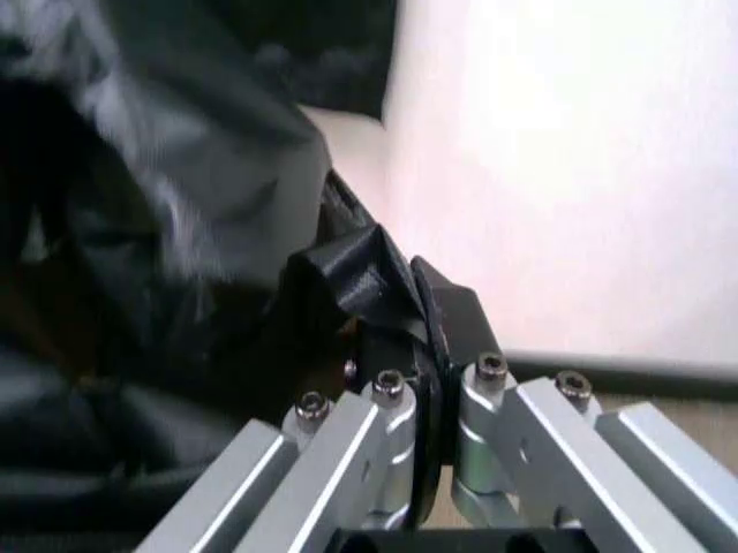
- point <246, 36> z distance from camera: 33.0 centimeters
